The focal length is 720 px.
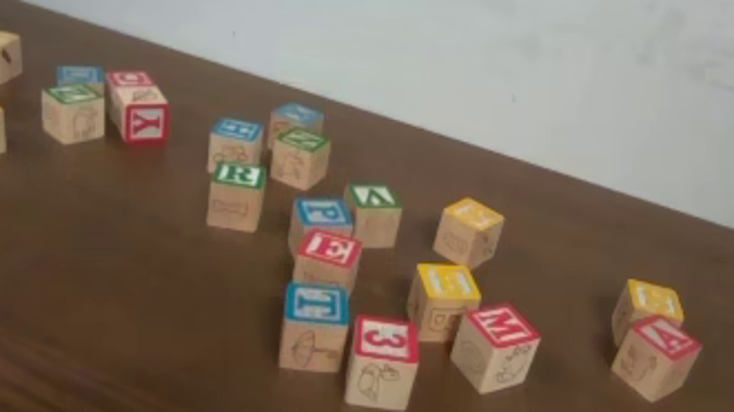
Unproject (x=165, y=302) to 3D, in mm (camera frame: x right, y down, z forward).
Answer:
(-104, 50, 382)

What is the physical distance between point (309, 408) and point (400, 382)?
44mm

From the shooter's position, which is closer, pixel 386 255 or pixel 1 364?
pixel 1 364

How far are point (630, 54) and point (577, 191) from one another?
0.12 m

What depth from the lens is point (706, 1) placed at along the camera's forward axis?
1.716 feet

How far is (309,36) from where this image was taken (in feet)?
2.12

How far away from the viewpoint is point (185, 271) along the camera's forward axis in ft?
1.34

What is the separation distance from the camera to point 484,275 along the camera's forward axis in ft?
1.51

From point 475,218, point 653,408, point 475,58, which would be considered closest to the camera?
point 653,408

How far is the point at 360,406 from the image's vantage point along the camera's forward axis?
342mm

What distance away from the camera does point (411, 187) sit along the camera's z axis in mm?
545

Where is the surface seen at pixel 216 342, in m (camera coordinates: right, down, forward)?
(-0.074, 0.068, 0.364)

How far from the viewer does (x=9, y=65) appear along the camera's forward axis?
57.0 cm

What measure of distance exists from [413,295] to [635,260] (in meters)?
0.20

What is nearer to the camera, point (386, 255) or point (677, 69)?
point (386, 255)

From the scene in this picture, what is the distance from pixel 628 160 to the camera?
593mm

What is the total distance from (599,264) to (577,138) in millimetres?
144

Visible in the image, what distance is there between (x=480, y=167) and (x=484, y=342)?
26.8cm

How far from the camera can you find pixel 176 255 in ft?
1.38

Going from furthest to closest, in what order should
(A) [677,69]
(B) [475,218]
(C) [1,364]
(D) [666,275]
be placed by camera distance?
(A) [677,69] → (D) [666,275] → (B) [475,218] → (C) [1,364]

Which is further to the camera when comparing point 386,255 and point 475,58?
point 475,58

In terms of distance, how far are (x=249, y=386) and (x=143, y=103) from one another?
25.5cm

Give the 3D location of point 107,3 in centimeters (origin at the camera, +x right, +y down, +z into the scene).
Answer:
(-24.9, -19.6, 70.7)
